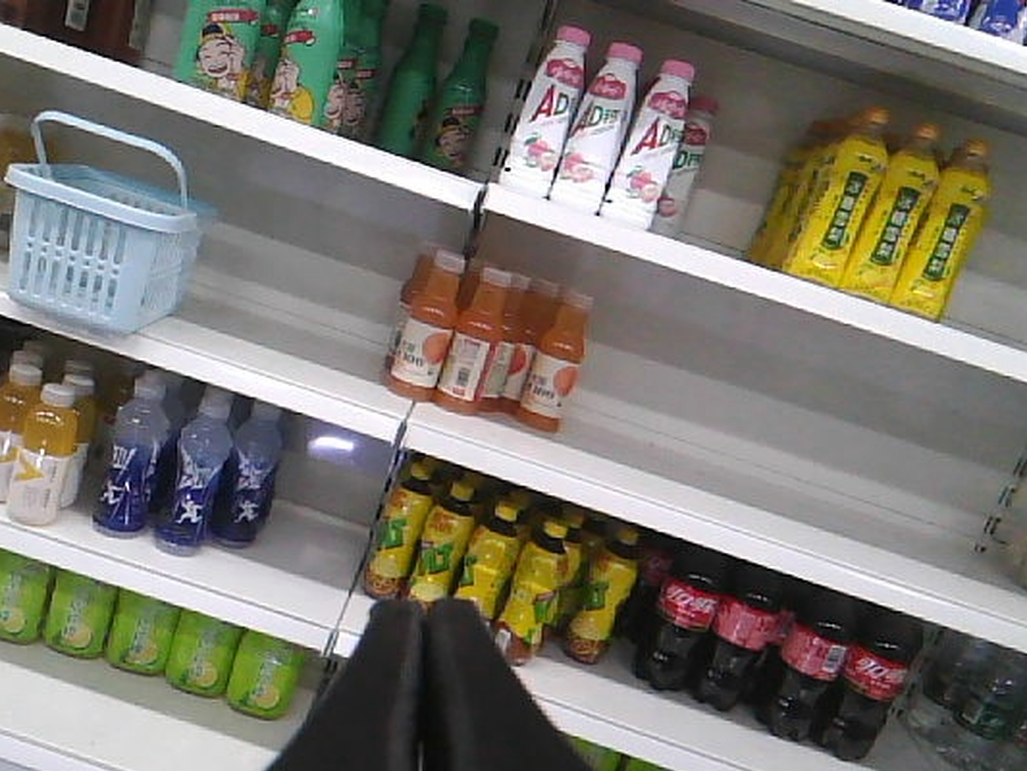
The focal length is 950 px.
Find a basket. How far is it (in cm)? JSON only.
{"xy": [105, 245], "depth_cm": 107.6}
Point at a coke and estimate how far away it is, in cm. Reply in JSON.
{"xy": [690, 596], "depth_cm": 131.2}
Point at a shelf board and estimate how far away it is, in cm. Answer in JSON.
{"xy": [284, 586], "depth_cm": 129.8}
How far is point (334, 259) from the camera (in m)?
1.458
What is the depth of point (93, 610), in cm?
140.9
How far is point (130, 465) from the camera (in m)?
1.263
